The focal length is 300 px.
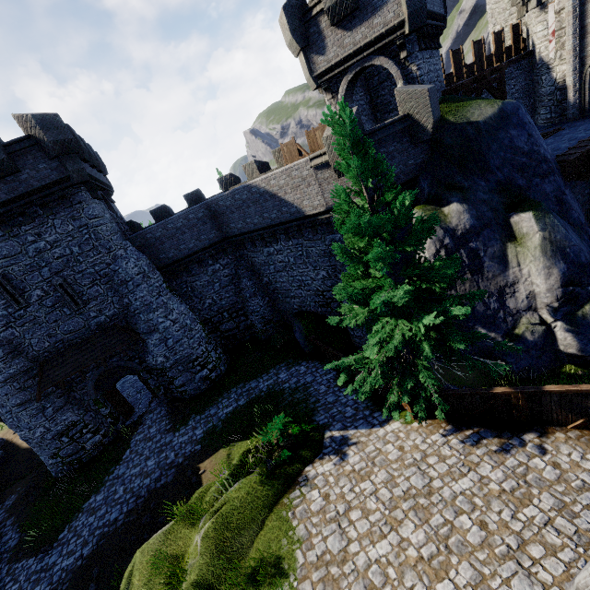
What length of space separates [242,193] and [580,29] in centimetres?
2236

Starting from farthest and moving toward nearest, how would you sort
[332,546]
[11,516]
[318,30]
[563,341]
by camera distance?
1. [11,516]
2. [318,30]
3. [563,341]
4. [332,546]

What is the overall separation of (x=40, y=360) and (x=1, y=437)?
16940 millimetres

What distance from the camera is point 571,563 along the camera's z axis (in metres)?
6.01

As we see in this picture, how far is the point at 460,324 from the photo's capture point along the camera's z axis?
41.7ft

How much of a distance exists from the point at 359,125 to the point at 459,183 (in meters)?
4.93

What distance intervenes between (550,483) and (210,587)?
29.6ft

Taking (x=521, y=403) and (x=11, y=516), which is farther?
(x=11, y=516)

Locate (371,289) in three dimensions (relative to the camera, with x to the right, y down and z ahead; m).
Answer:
(2.49, -0.20, 9.64)

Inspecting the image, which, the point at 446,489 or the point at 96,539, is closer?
the point at 446,489

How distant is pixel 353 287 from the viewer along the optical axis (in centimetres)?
986

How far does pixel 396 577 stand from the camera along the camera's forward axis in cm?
655

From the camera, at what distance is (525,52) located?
20.6 m

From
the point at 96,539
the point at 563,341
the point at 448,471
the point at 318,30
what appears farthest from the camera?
the point at 318,30

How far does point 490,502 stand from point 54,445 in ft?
71.3

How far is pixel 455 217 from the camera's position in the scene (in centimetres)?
1241

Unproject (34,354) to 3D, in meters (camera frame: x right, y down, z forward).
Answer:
(-14.79, 3.38, 16.75)

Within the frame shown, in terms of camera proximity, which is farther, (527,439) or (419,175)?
(419,175)

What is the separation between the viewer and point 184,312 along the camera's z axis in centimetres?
1931

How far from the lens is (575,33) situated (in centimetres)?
1764

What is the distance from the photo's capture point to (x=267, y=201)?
16.4 metres

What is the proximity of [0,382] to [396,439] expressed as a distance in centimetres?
2021

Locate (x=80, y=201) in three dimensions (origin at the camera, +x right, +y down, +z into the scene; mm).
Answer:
(-11557, -5045, 15906)
